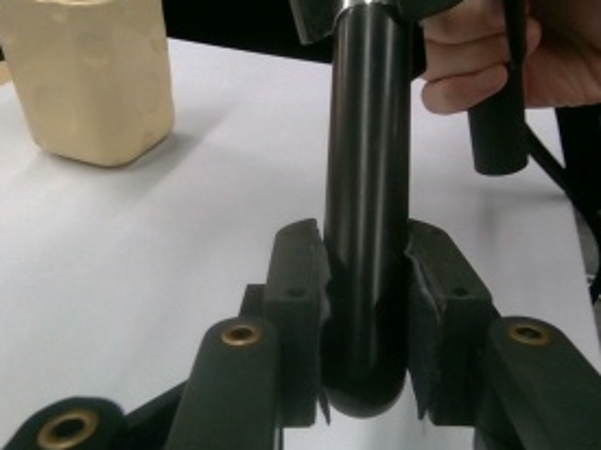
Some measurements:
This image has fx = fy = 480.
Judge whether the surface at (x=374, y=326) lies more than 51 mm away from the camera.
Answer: yes
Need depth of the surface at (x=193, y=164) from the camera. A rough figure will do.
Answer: 345 mm
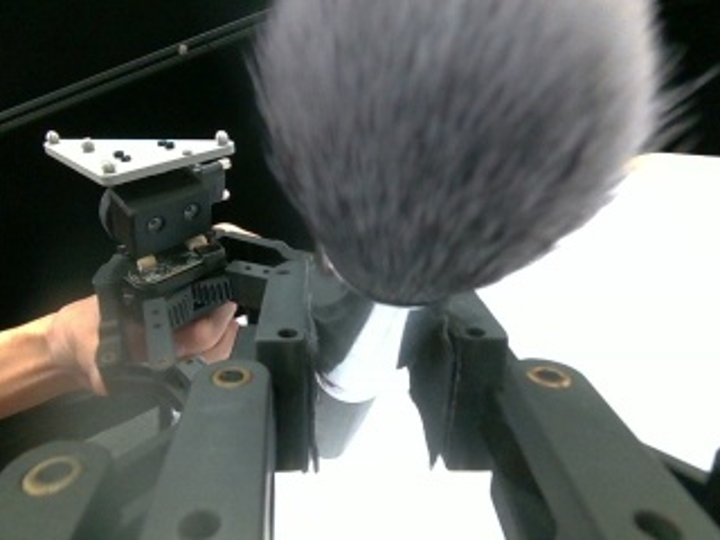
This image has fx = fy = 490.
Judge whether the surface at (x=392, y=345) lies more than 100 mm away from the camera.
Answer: no
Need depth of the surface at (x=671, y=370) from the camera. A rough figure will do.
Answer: 277 mm
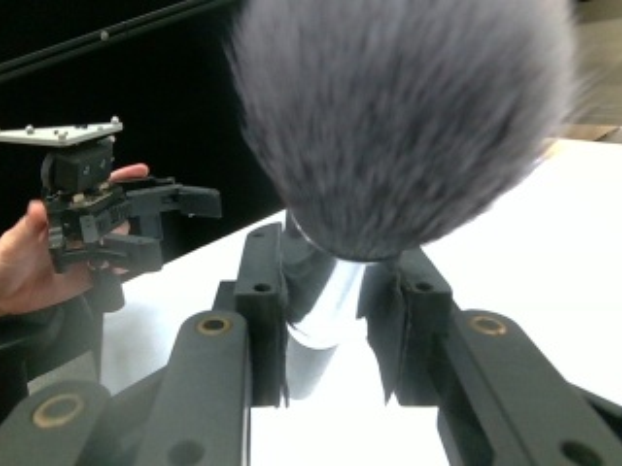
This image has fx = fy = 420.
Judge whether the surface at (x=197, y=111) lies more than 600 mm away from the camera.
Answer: yes
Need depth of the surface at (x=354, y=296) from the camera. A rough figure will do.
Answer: 80 mm
